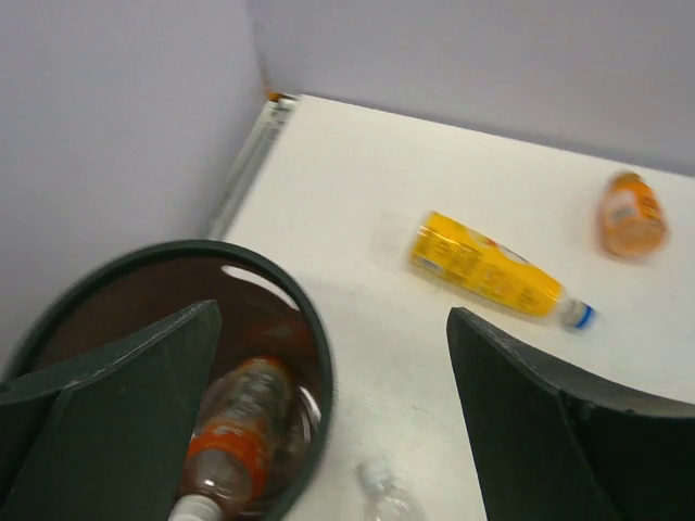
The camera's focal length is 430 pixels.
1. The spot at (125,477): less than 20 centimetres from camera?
yes
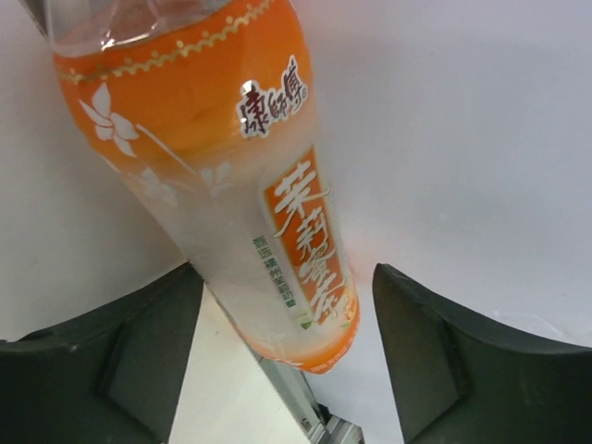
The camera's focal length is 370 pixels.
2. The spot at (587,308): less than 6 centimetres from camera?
no
